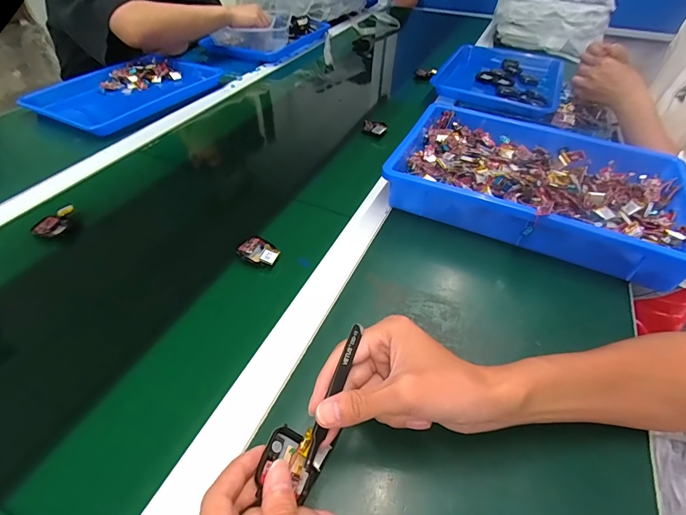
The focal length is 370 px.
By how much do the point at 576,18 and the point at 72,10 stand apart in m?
1.220

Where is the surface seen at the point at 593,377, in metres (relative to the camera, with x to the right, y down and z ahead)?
(0.190, 0.091, 0.286)

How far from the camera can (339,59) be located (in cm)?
121.5

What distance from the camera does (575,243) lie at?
422 millimetres

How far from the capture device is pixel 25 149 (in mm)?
636

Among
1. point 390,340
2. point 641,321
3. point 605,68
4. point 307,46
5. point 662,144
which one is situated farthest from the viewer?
point 307,46

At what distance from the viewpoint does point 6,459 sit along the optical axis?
591 millimetres

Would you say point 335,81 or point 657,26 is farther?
point 657,26

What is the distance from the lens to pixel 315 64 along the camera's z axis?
120.2 centimetres

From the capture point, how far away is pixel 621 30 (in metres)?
1.536

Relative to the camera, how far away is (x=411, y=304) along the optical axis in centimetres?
40.5

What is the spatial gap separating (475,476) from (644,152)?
504mm

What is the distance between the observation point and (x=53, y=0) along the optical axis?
868 millimetres

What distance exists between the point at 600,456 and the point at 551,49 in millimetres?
1094

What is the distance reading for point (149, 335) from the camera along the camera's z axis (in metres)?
0.715

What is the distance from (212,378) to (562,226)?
417 millimetres

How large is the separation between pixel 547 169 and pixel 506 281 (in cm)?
18.2

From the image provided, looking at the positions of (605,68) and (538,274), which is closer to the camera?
(538,274)

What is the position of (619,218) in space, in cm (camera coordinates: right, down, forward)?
(33.7, -4.8, 45.4)

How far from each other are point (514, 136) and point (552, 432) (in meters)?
0.454

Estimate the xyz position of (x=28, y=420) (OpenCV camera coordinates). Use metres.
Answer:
(-0.508, 0.263, 0.606)

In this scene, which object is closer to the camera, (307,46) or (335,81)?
(307,46)

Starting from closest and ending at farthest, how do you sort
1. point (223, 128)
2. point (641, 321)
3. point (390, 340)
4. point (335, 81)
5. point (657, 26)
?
point (390, 340)
point (641, 321)
point (223, 128)
point (335, 81)
point (657, 26)
